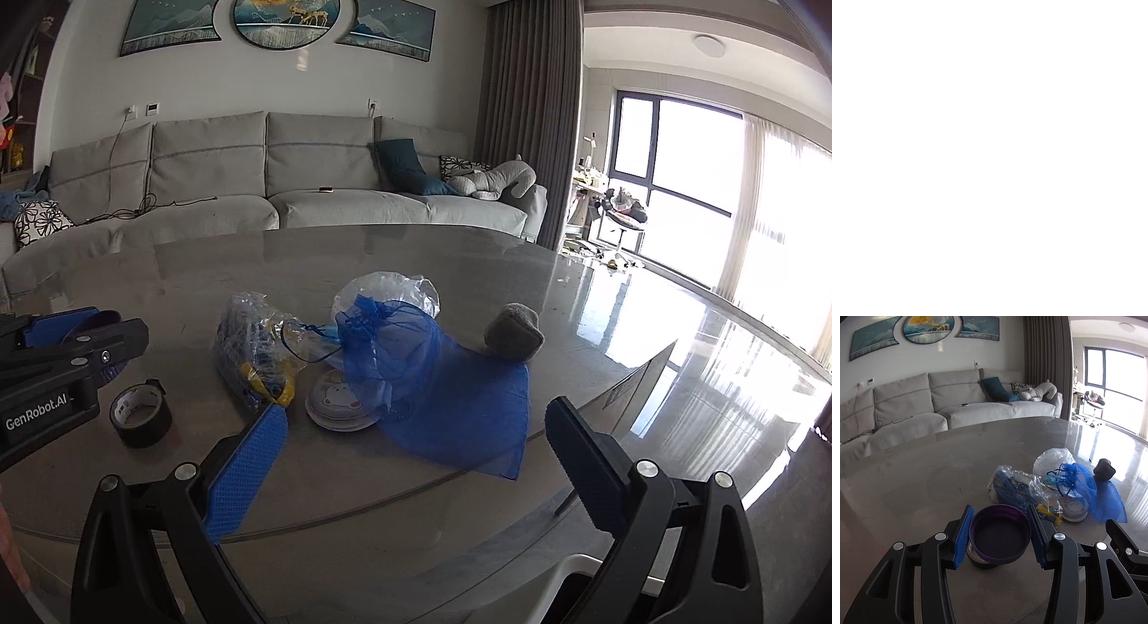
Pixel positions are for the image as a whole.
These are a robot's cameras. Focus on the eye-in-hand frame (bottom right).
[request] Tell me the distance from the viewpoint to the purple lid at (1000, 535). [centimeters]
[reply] About 10.6 cm
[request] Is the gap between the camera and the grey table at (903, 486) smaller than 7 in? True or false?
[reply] False
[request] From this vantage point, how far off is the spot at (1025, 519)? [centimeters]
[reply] About 10.6 cm
